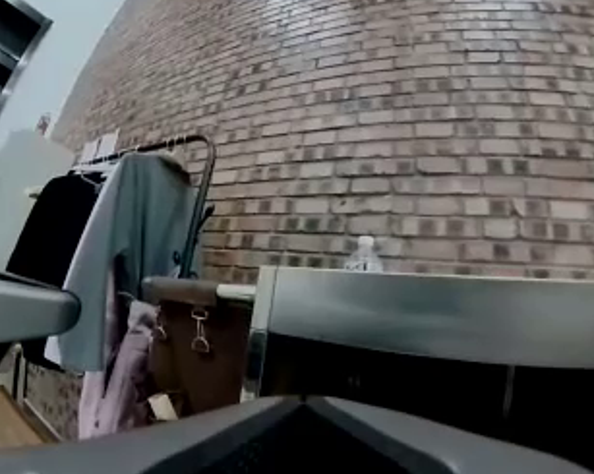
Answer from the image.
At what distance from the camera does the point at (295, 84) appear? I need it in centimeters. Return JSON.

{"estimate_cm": 107.6}

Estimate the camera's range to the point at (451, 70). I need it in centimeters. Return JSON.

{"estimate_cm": 82.5}

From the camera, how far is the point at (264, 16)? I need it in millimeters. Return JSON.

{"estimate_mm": 1324}

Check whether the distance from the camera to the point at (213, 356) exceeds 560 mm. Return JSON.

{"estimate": false}

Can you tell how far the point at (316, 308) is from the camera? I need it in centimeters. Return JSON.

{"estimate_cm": 30.5}

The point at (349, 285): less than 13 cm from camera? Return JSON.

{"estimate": false}

